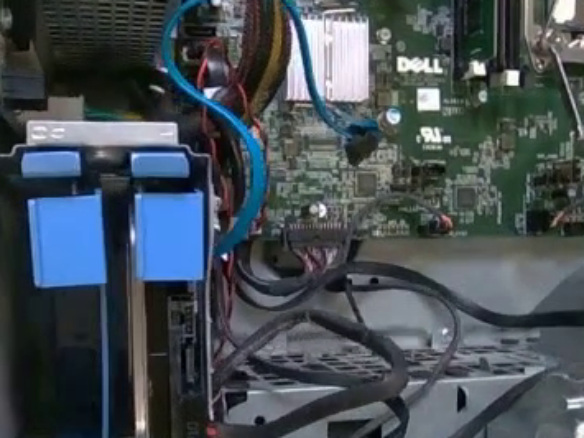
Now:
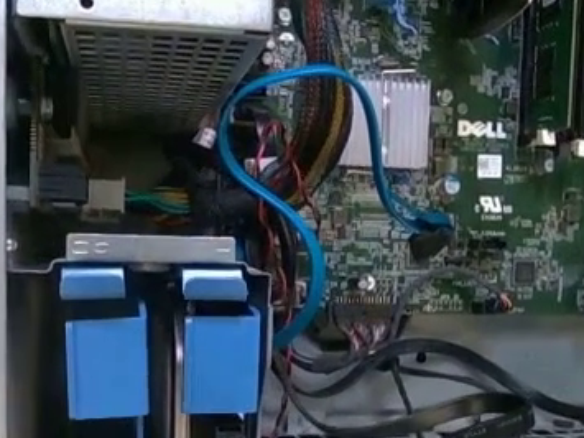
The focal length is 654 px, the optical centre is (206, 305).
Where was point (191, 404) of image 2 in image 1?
[144, 270]
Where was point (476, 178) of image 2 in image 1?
[416, 111]
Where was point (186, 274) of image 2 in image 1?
[134, 155]
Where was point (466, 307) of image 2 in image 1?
[412, 231]
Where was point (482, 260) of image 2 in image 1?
[426, 187]
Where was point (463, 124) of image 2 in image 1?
[401, 60]
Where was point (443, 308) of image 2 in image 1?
[391, 233]
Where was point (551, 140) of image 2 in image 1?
[482, 71]
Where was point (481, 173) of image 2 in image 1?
[420, 106]
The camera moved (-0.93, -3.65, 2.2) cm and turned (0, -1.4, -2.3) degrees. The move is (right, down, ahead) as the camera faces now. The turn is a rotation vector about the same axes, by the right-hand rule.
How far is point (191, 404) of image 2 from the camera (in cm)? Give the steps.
In image 1: (144, 270)
Lens distortion: small
Corrected for the turn = (144, 270) rotated by (0, 1.4, 2.3) degrees = (162, 268)
Parallax in y = 268 - 404 = -136 px
Pixels from centre = 268 - 305 = -37 px
Depth = (focal length * move down - pixels from centre * move ahead) / parallax = (654 * (-3.65) - (-37) * 2.2) / (-136) = (-2387.1 - (-81.4)) / (-136) = -2305.7 / (-136) = 17.0 cm
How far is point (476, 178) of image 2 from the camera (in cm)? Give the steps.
In image 1: (416, 111)
Lens distortion: small
Corrected for the turn = (416, 111) rotated by (0, 1.4, 2.3) degrees = (441, 118)
Parallax in y = 118 - 178 = -60 px
Pixels from centre = 118 - 305 = -187 px
Depth = (focal length * move down - pixels from centre * move ahead) / parallax = (654 * (-3.65) - (-187) * 2.2) / (-60) = (-2387.1 - (-411.4)) / (-60) = -1975.7 / (-60) = 32.9 cm
